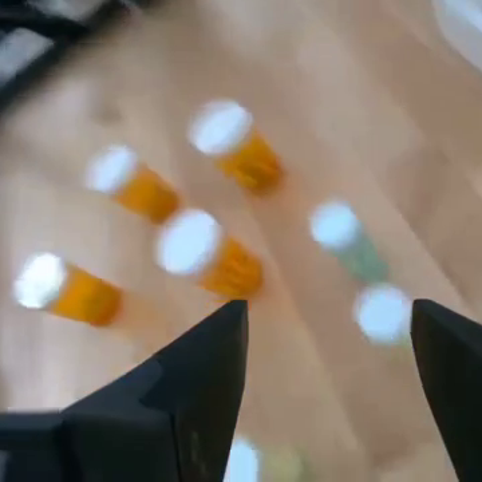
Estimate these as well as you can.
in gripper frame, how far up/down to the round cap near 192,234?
For the arm to point straight at the round cap near 192,234, its up/down shift in the end effector's frame is 1.6 inches down.

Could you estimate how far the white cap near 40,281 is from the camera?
Roughly 13.5 inches.

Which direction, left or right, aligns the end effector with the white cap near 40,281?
I'm going with left.

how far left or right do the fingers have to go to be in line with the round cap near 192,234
Just about 3.1 inches left.

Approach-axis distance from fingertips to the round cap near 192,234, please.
6.8 inches in the pointing direction.

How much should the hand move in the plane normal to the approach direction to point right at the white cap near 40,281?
It's 8.4 inches left and 3.7 inches down in the gripper's frame.

